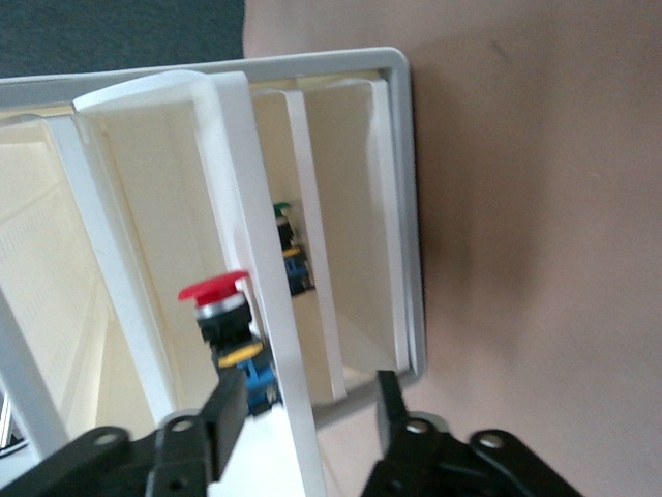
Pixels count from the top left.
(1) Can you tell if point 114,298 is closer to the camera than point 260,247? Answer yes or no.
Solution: No
